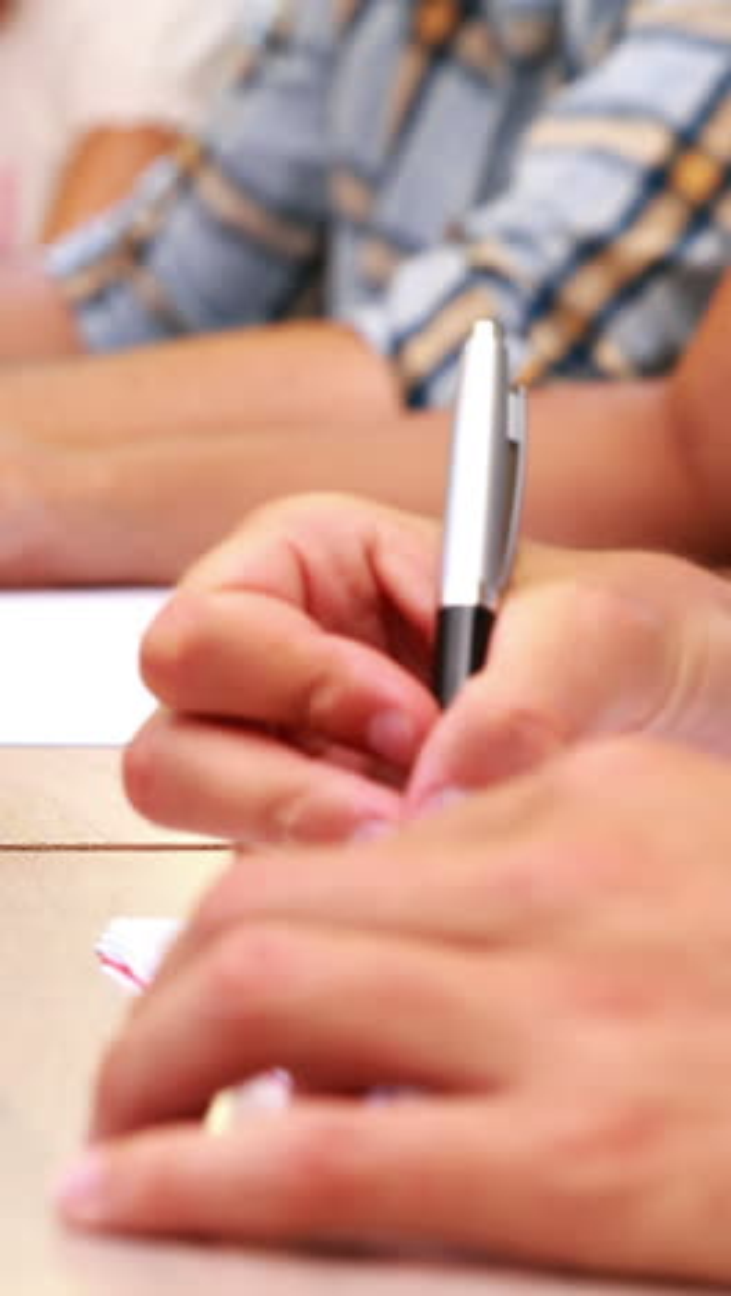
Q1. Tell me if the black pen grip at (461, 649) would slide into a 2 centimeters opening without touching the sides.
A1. Yes

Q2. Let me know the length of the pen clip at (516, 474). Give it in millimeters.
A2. 44 millimeters

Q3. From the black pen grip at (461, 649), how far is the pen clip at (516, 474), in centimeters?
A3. 6.9 centimeters

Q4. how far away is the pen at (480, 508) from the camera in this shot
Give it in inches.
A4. 22.8 inches

